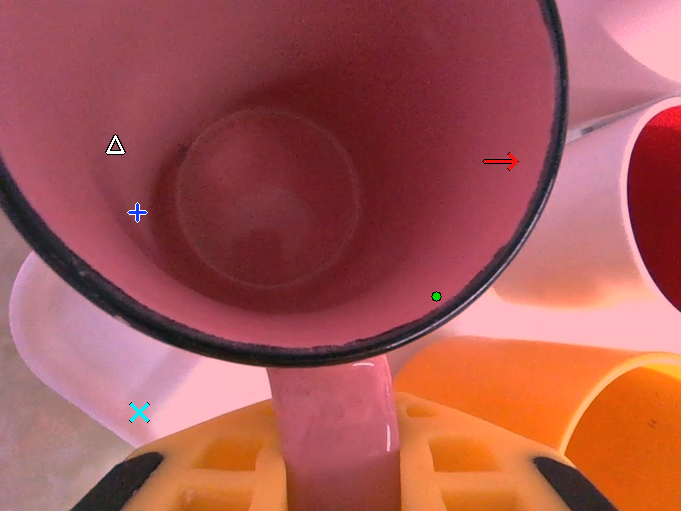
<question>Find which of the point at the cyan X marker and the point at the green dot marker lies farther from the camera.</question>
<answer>point at the cyan X marker</answer>
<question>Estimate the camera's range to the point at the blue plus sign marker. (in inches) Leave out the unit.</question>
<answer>3.8</answer>
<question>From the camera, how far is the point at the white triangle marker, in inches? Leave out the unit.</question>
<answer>3.5</answer>
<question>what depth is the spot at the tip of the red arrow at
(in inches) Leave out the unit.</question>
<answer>2.8</answer>
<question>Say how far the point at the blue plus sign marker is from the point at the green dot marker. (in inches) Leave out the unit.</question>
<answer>2.8</answer>
